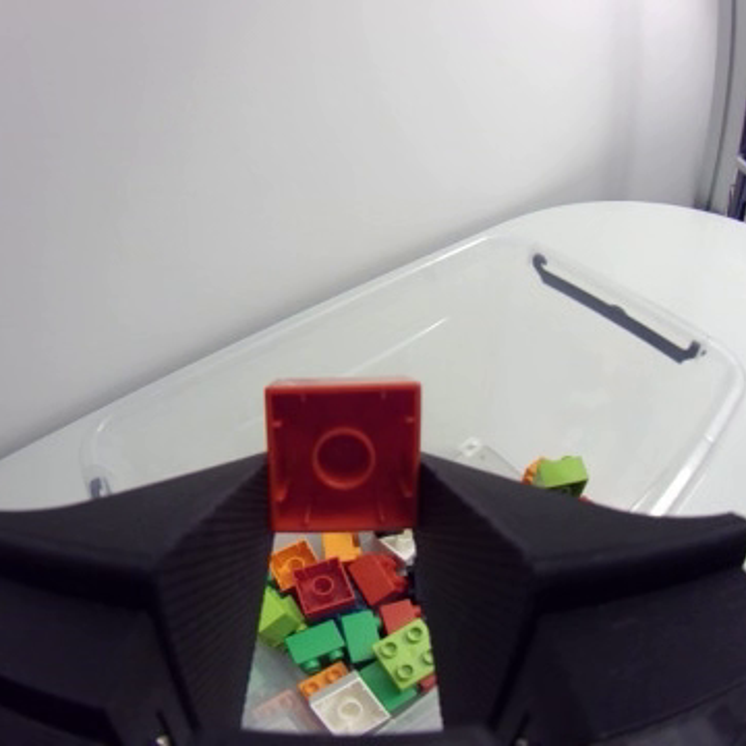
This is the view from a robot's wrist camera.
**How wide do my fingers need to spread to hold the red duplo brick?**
About 3.2 cm

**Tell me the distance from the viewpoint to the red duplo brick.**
About 9.6 cm

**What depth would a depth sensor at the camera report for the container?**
About 23.1 cm

